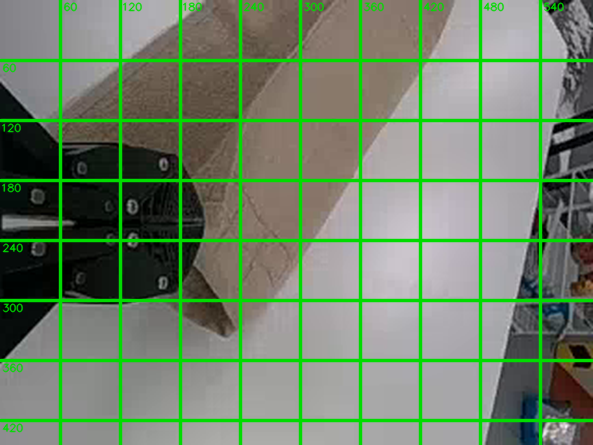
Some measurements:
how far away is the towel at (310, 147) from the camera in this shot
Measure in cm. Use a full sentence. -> From the viewpoint of this photo, the towel at (310, 147) is 36.5 centimetres away.
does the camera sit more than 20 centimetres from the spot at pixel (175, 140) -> Yes
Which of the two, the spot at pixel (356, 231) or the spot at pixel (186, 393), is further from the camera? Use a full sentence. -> In this photo, of the spot at pixel (356, 231) and the spot at pixel (186, 393), the more distant one is the spot at pixel (356, 231).
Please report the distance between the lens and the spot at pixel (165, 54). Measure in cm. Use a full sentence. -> In this image, the depth of the spot at pixel (165, 54) is roughly 31.6 centimetres.
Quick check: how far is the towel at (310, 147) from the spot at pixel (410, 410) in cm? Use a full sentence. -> The actual distance between the towel at (310, 147) and the spot at pixel (410, 410) is close to 26.8 centimetres.
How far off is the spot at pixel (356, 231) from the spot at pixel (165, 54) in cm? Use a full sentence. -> The spot at pixel (165, 54) and the spot at pixel (356, 231) sit about 22.1 centimetres from each other.
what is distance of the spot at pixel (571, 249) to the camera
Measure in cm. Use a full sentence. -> The depth of the spot at pixel (571, 249) is 155.0 centimetres.
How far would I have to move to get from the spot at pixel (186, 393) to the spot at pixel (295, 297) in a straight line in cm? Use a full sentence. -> From the spot at pixel (186, 393) to the spot at pixel (295, 297) it is 10.8 centimetres.
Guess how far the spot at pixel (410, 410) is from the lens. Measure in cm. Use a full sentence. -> The range from the camera to the spot at pixel (410, 410) is 37.7 centimetres.
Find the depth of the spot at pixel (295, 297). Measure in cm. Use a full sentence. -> The camera is separated from the spot at pixel (295, 297) by 33.8 centimetres.
